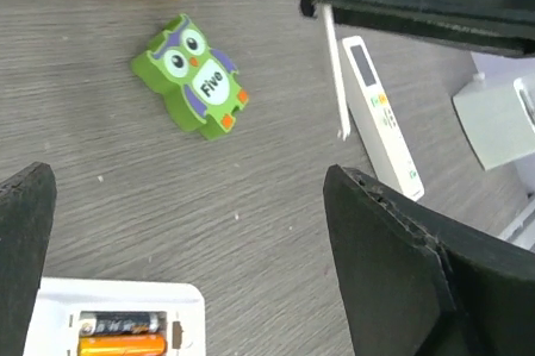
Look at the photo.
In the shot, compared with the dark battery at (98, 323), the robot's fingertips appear higher.
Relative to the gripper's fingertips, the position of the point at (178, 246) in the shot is lower.
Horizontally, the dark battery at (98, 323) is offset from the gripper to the left.
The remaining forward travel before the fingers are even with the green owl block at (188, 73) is 13.4 centimetres.
